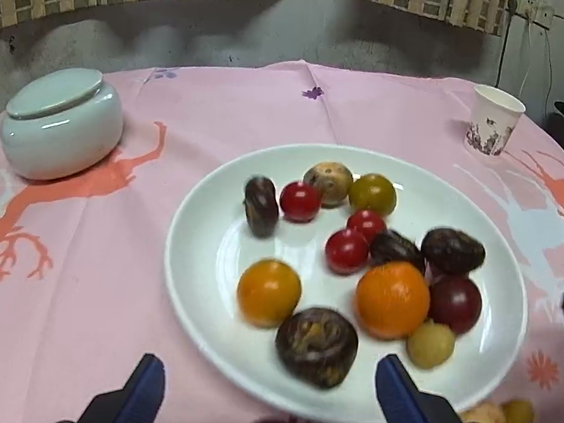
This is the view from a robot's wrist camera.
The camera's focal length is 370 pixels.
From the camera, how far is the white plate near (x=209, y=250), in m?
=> 0.261 m
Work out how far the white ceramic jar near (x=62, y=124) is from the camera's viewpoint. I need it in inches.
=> 11.4 in
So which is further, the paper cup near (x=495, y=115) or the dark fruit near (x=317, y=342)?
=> the paper cup
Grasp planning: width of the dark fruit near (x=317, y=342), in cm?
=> 4.4 cm
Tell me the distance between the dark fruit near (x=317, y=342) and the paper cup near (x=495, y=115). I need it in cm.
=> 36.8 cm
